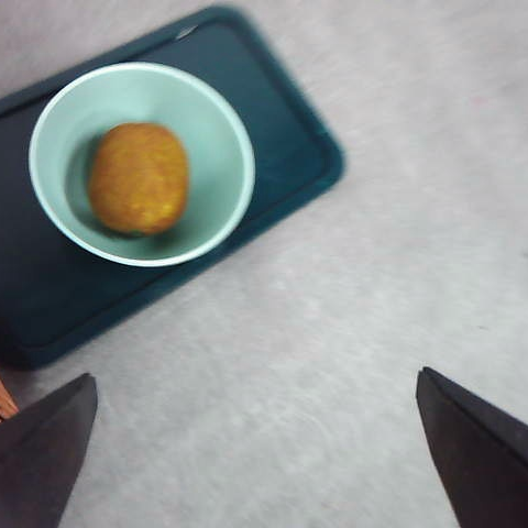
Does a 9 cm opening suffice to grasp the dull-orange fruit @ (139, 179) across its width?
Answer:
Yes.
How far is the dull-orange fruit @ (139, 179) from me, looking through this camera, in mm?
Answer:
290 mm.
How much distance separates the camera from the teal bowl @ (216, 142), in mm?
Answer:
317 mm.
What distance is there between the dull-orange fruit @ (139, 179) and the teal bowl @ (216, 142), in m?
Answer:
0.058 m.
